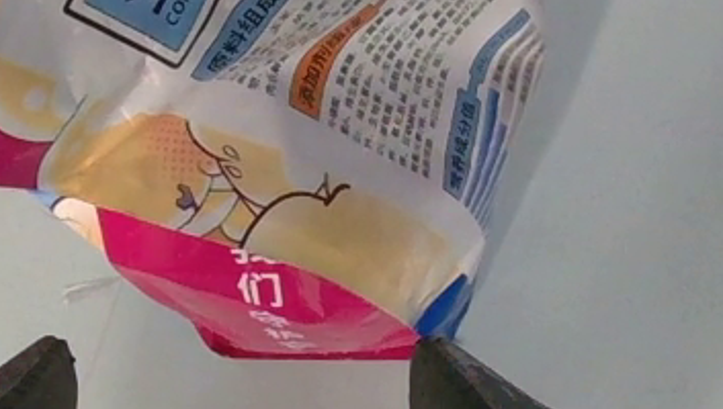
From the camera, how far is the bag near column 269, row 1?
That's 8 inches.
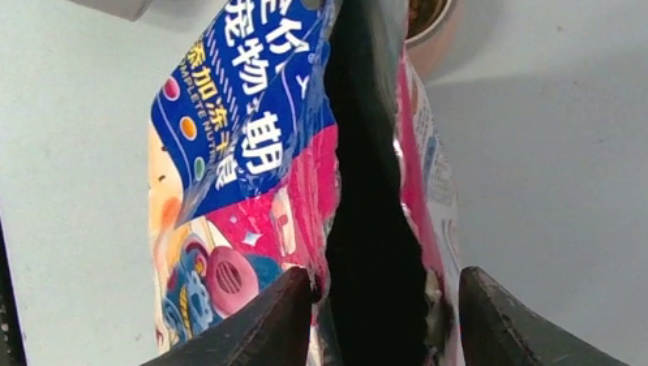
From the camera, how far is the bag near column 234, row 146?
That's 8 inches.
